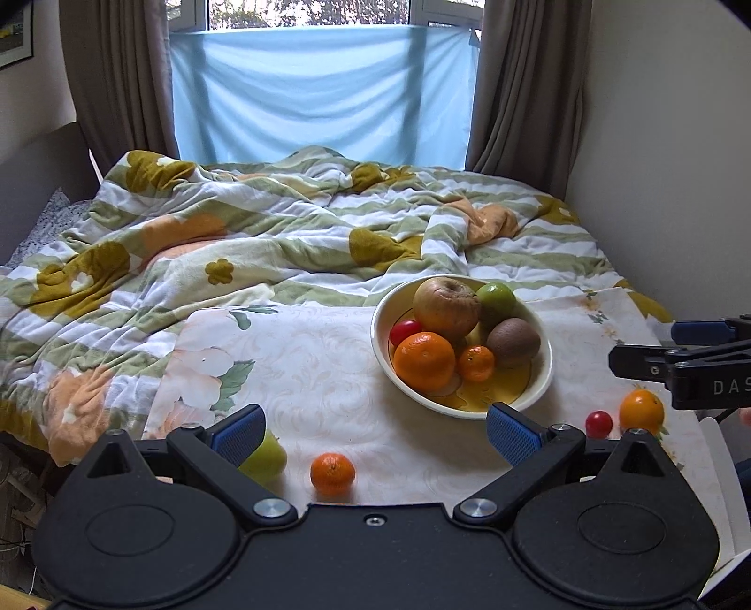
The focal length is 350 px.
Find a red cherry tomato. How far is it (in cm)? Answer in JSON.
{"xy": [405, 331], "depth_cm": 34.9}
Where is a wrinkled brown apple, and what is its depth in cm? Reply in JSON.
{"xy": [446, 308], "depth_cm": 33.5}
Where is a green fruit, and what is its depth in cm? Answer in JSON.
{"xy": [496, 298], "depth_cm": 36.6}
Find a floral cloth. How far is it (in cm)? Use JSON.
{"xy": [305, 366], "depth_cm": 35.3}
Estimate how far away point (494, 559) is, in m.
0.047
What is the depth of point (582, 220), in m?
1.168
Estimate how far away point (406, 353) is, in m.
0.314
